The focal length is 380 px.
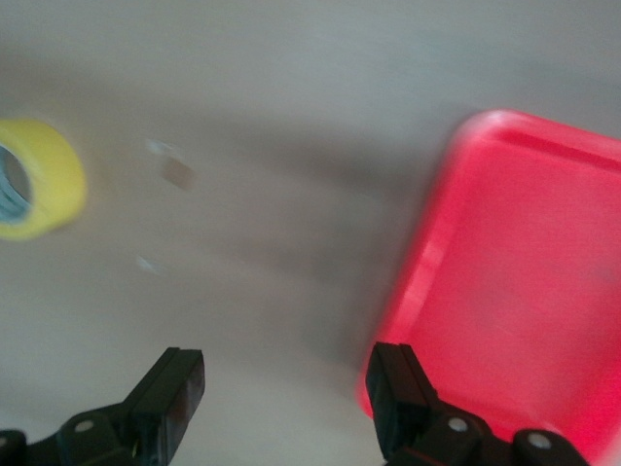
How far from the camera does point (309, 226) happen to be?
37.1cm

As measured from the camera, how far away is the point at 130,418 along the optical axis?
0.395 feet

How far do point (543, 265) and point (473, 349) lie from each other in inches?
4.37

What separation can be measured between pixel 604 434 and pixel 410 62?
1.389ft

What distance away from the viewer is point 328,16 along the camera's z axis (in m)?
0.308

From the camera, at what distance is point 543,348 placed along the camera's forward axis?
0.378m

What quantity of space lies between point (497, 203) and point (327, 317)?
20.1 centimetres

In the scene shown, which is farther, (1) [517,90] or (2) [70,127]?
(2) [70,127]

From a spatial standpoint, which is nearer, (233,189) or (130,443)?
(130,443)

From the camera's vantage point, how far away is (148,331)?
1.450 feet

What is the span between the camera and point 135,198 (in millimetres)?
387

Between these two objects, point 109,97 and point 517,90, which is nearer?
point 517,90

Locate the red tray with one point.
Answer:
(524, 292)

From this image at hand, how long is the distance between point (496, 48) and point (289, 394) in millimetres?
409

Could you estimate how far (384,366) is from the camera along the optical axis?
0.154m

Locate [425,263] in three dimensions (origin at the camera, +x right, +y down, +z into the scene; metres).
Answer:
(0.111, 0.029, 0.361)

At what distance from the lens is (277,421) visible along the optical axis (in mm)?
462

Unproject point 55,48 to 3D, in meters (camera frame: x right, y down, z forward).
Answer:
(-0.235, -0.171, 0.347)
